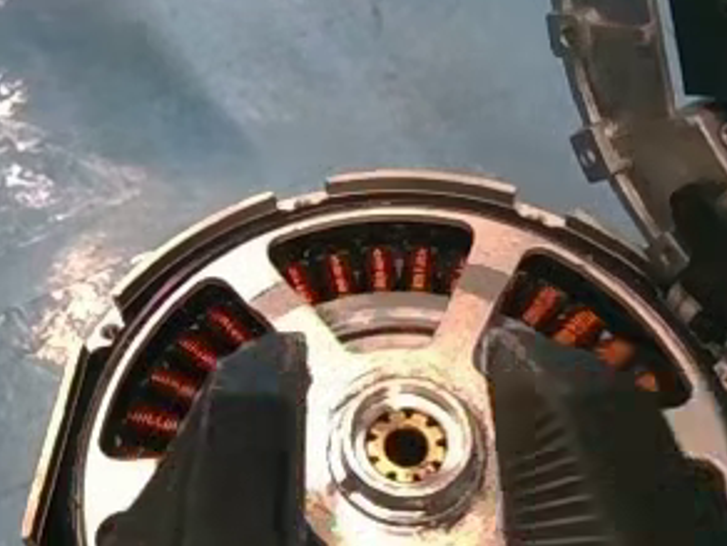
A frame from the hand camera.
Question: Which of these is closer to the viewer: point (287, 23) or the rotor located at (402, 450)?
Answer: the rotor located at (402, 450)

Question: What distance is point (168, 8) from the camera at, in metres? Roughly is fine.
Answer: about 0.22 metres

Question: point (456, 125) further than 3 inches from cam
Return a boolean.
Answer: true

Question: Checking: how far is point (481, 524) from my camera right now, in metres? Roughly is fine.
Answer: about 0.11 metres

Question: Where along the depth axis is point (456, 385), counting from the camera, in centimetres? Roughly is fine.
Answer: about 12 centimetres

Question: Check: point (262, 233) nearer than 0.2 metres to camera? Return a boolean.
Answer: true

